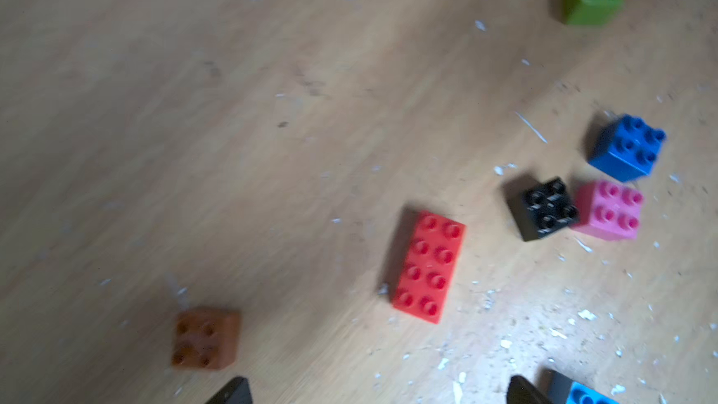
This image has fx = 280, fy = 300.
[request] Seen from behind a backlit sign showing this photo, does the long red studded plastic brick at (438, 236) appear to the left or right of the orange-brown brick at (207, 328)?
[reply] left
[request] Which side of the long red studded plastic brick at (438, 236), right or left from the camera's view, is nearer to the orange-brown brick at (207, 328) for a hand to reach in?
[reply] left
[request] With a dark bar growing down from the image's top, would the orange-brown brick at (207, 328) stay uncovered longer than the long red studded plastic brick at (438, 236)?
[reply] yes
